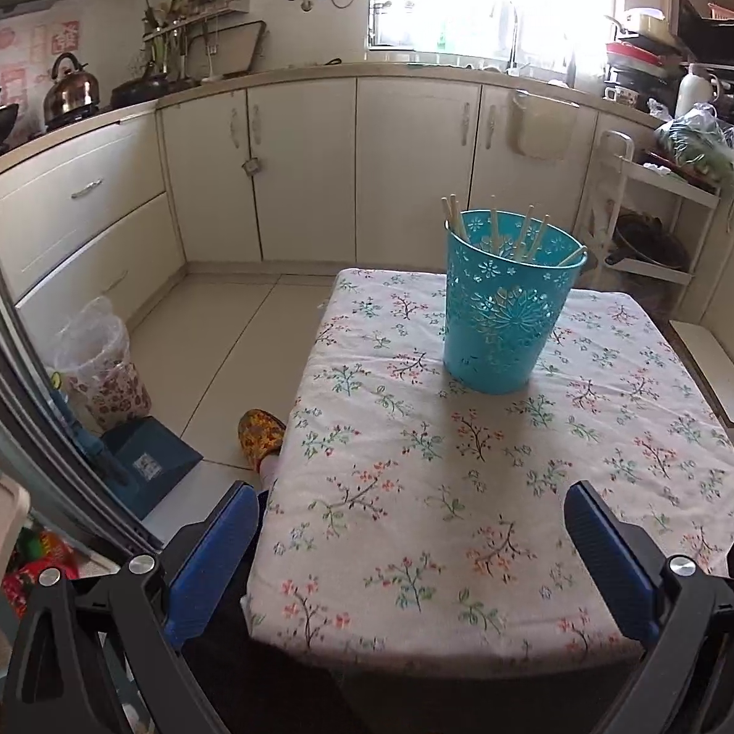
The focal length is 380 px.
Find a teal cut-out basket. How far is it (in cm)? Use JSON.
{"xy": [502, 304], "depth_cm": 31.4}
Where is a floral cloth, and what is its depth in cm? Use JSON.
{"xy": [413, 546], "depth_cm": 26.8}
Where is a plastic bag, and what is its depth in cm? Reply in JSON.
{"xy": [91, 354], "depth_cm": 66.4}
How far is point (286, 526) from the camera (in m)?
0.269
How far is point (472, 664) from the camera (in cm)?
20.5
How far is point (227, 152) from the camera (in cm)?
102.8
